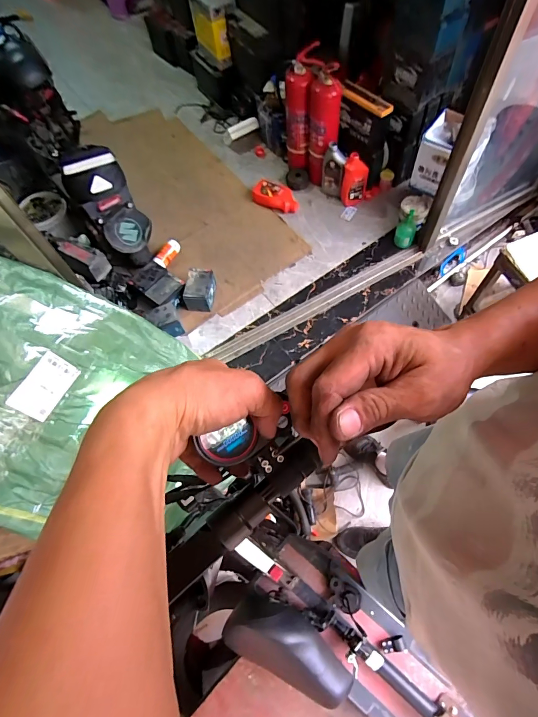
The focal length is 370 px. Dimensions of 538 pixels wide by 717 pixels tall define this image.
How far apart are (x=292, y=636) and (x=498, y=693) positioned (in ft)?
1.860

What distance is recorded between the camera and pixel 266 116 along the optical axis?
6.481ft

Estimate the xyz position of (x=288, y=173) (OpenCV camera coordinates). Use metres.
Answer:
(0.111, -0.875, 1.966)

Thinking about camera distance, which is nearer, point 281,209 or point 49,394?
point 49,394

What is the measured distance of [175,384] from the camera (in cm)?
23.4

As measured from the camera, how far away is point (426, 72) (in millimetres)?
1543

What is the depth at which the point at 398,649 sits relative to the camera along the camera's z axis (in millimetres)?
697

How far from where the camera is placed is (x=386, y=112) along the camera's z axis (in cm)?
165.2

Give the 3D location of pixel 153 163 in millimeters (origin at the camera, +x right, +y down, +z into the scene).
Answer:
(-569, -944, 2069)

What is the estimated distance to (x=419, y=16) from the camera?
1378 mm

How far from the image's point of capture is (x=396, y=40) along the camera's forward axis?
1.477 meters

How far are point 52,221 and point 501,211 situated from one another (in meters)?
2.040

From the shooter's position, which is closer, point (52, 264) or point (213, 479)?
point (213, 479)

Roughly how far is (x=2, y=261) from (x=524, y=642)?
0.891 m

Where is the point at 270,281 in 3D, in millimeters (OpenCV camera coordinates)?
(17, -310, 1678)

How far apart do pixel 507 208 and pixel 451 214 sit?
308 millimetres

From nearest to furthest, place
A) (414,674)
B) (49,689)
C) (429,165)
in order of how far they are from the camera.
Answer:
1. (49,689)
2. (414,674)
3. (429,165)

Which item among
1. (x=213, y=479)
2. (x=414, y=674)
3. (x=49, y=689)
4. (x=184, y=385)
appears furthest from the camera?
(x=414, y=674)

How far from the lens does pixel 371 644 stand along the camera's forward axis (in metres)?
0.713

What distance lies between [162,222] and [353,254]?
0.902m

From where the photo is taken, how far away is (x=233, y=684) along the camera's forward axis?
0.752 metres

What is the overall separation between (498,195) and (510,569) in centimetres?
200.4

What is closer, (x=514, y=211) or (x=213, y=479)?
(x=213, y=479)
